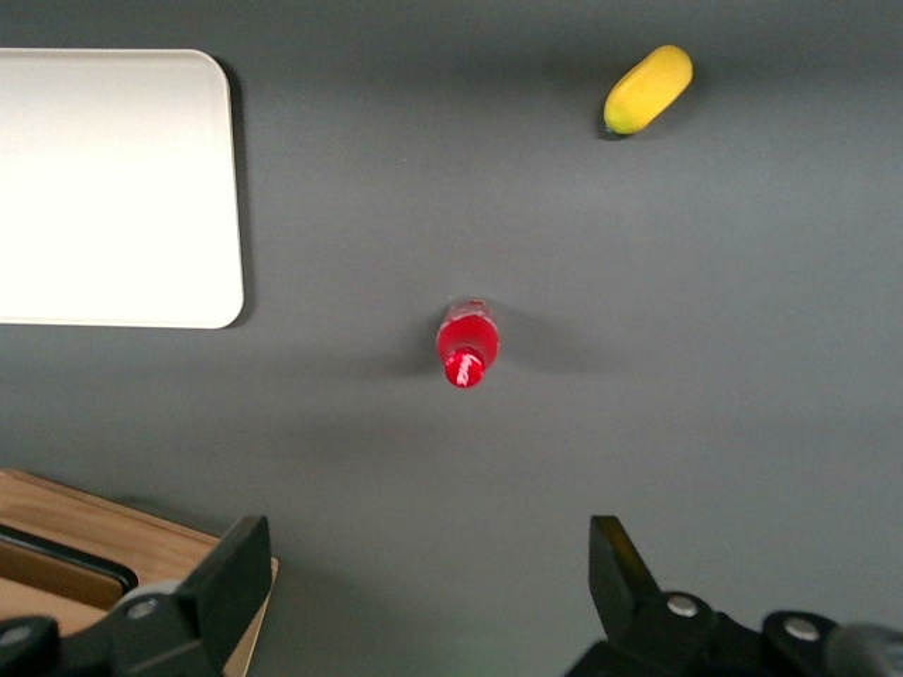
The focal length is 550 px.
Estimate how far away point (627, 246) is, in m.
0.53
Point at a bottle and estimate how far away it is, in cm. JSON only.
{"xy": [469, 332], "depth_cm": 41.5}
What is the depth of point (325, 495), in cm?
60.7
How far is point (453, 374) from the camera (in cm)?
37.6
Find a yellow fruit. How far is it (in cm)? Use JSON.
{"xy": [656, 81], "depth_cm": 45.5}
